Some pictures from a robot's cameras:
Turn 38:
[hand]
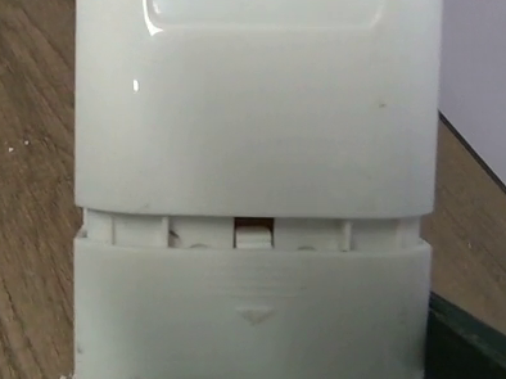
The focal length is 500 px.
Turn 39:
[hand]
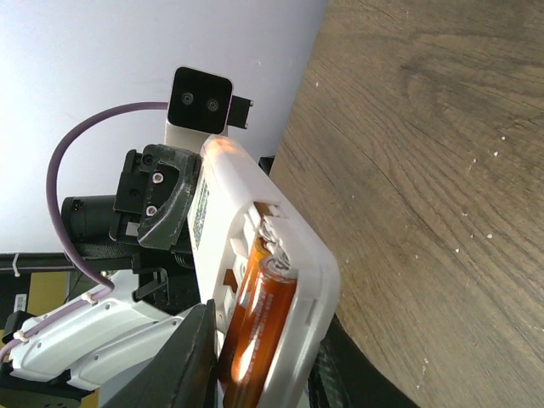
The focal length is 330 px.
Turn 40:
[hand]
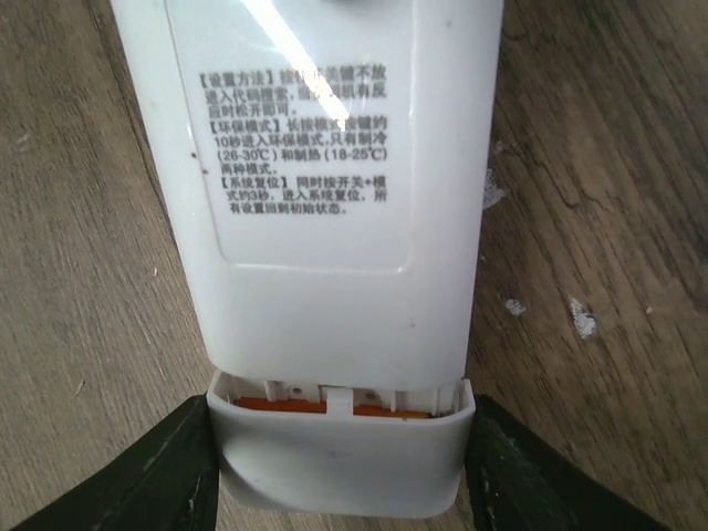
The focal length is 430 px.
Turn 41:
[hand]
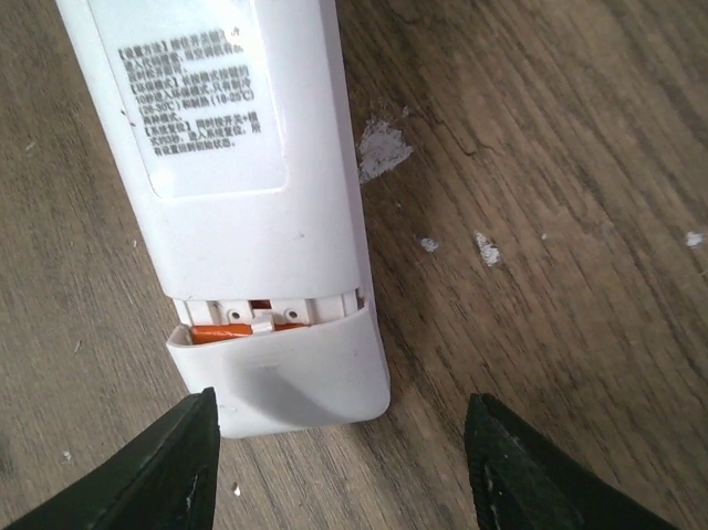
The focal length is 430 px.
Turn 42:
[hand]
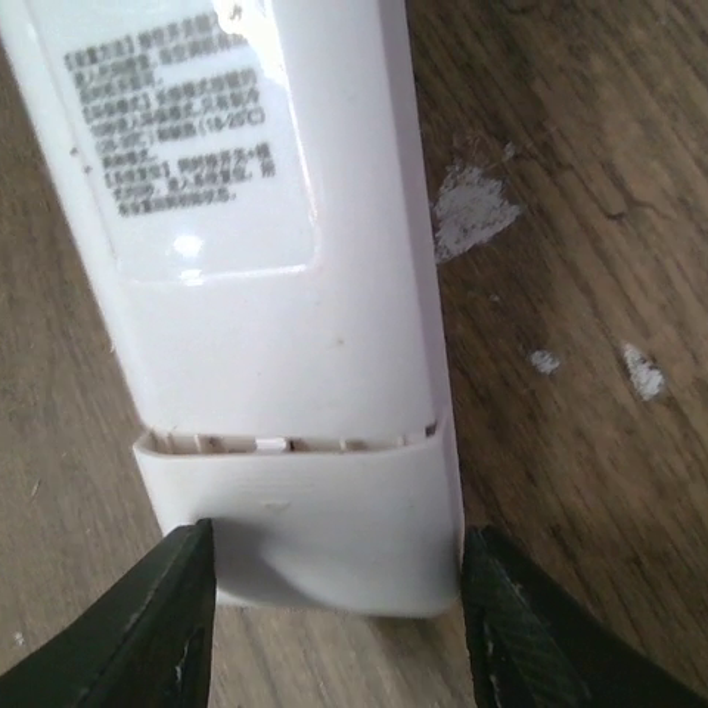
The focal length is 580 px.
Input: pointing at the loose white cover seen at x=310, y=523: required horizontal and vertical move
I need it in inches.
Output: left: 0.3 inches and up: 0.4 inches
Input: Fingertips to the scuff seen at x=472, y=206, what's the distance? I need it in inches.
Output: 2.7 inches
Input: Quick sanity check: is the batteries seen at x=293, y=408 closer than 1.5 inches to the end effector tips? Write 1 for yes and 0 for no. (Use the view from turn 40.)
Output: 1
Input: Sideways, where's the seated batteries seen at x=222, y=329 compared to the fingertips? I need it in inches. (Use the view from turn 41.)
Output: left: 1.4 inches
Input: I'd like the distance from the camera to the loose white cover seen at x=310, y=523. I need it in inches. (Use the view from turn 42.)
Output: 3.5 inches
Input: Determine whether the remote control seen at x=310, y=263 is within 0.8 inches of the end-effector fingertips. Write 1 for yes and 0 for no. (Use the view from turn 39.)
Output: 0
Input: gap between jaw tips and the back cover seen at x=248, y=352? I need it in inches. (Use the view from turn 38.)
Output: 0.9 inches
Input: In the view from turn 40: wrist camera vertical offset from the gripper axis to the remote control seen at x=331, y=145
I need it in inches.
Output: up: 2.4 inches
